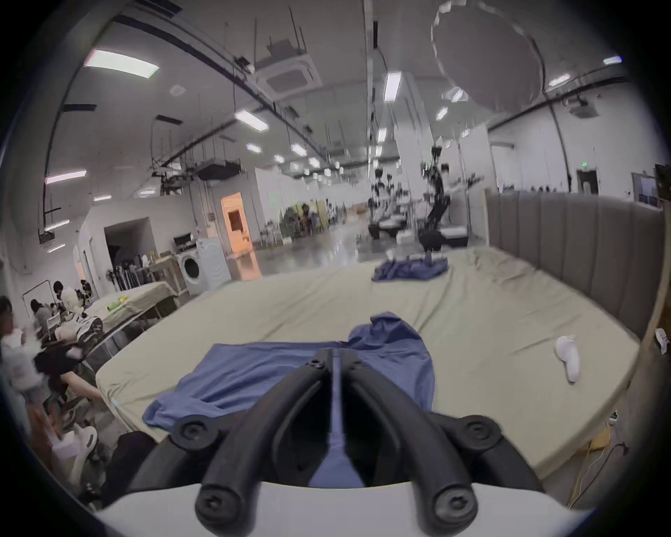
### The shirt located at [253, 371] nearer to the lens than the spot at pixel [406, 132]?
yes

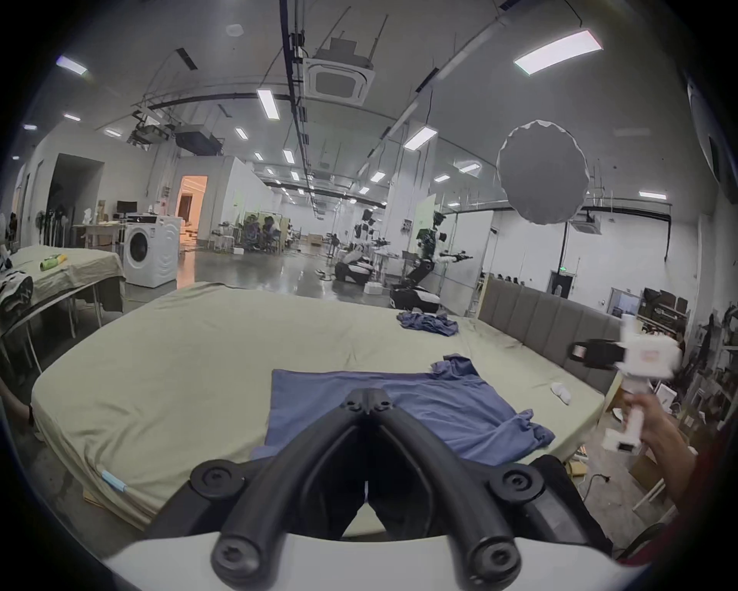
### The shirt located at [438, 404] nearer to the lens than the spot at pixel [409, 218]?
yes

